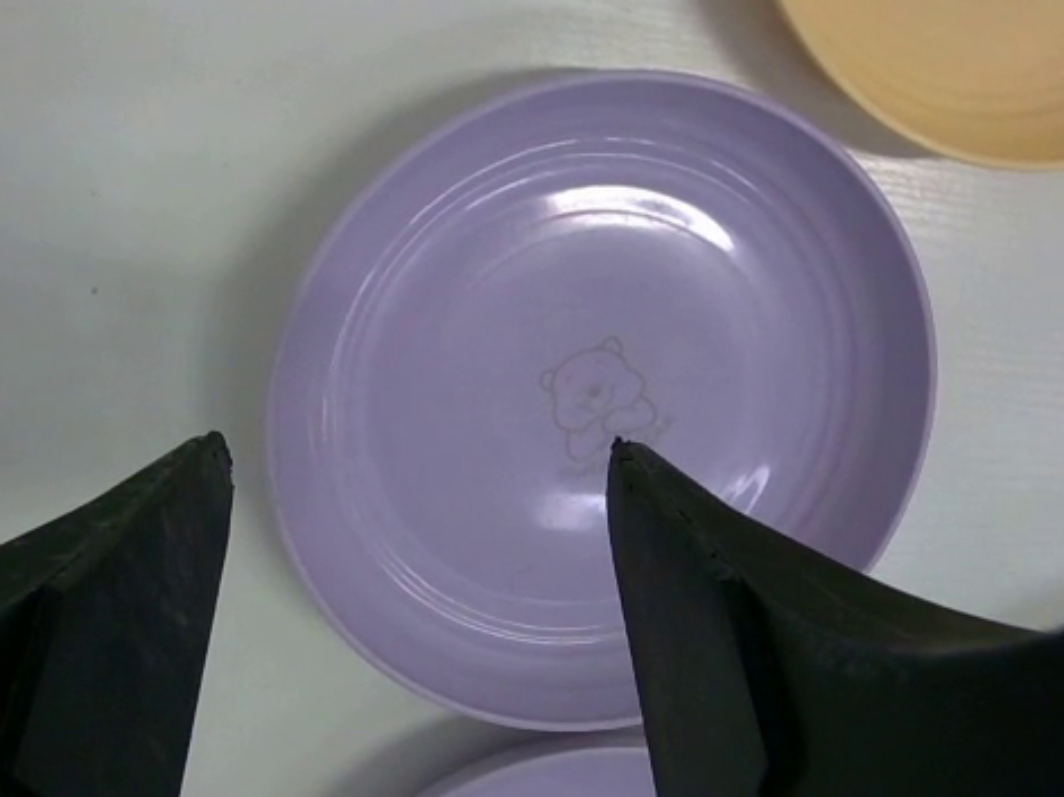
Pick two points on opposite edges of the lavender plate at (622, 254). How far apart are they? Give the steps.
Real size ≈ 19.4 cm
Edges: (305, 579), (879, 198)
Size in the image = √((879 - 305)² + (579 - 198)²) = 689 px
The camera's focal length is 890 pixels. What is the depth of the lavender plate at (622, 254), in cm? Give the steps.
Depth = focal length · real size / size in the image = 890 · 19.4 / 689 = 25.1 cm
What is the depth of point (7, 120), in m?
0.231
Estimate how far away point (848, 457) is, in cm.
28.4
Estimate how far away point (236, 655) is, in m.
0.280
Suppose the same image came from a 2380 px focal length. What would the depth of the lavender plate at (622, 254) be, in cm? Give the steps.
Depth = focal length · real size / size in the image = 2380 · 19.4 / 689 = 67.0 cm
